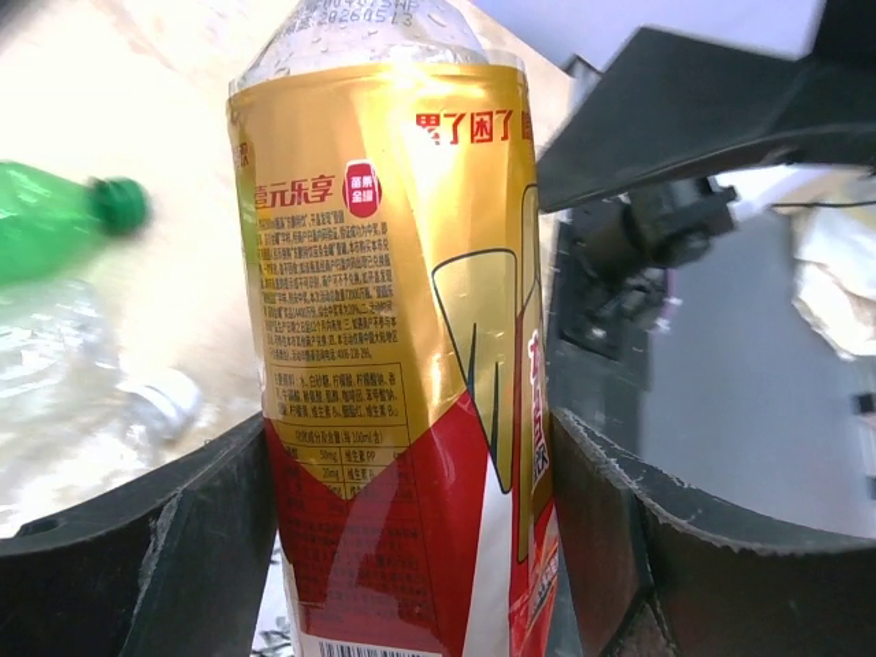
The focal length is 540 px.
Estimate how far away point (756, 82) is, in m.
0.156
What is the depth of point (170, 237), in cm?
33.3
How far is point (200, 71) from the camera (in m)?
0.385
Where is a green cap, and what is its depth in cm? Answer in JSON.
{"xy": [119, 197], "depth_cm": 29.8}
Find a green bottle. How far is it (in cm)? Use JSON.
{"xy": [56, 219], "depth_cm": 26.5}
